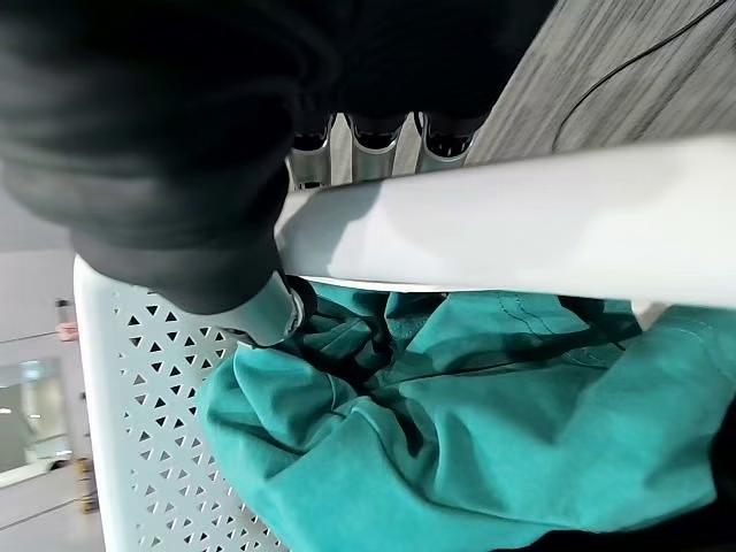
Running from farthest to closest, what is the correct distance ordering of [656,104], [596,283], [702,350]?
[656,104]
[702,350]
[596,283]

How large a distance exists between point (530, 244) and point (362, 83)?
0.05m

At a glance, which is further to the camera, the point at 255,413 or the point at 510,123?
the point at 510,123

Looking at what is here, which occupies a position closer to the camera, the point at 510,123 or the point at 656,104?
the point at 656,104

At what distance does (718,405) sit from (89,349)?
0.733 feet

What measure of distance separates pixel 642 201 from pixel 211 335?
7.39 inches

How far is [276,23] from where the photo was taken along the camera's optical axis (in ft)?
0.16

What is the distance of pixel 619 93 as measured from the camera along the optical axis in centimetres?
60.9

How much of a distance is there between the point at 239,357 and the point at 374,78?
123 mm

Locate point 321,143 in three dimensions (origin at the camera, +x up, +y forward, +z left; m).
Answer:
(0.048, 0.117, 0.009)

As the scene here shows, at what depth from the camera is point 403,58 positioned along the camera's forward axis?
0.07 m

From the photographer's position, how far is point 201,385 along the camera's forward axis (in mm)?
187

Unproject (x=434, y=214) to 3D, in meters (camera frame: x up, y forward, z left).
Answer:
(0.018, 0.084, -0.019)

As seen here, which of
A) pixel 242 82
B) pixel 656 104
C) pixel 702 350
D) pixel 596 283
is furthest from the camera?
pixel 656 104

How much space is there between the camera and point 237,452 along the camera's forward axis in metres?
0.15

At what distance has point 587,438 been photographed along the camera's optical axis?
4.37 inches

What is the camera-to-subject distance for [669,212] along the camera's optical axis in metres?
0.06

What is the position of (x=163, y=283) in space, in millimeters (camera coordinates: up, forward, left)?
(2, 69, 35)

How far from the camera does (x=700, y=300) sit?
64 millimetres

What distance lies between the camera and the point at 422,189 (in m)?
0.09

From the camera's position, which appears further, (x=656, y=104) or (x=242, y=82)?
(x=656, y=104)

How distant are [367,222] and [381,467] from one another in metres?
0.09

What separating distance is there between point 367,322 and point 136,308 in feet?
0.35
